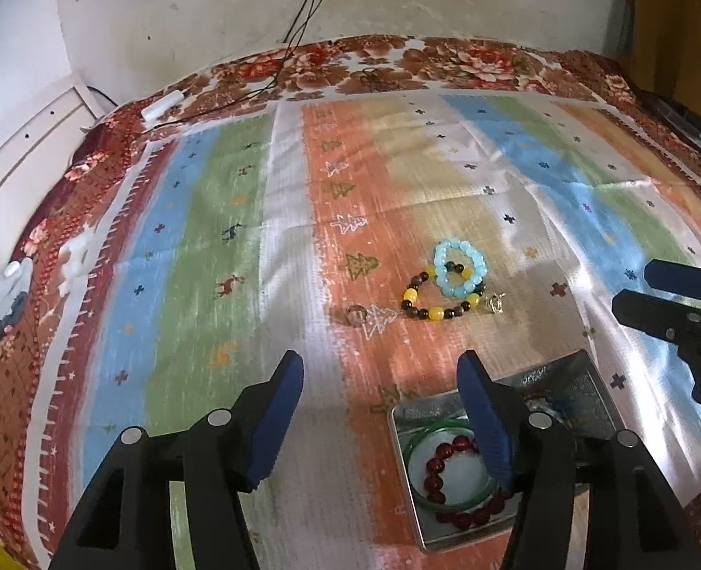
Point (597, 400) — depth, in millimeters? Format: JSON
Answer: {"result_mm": 154}
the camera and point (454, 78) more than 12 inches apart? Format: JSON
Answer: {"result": true}
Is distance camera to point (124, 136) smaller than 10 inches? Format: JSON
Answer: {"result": false}
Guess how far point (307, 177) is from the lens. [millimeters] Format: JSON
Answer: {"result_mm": 446}
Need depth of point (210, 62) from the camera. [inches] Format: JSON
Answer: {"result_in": 30.9}
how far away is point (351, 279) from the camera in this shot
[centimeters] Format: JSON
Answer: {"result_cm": 31.9}
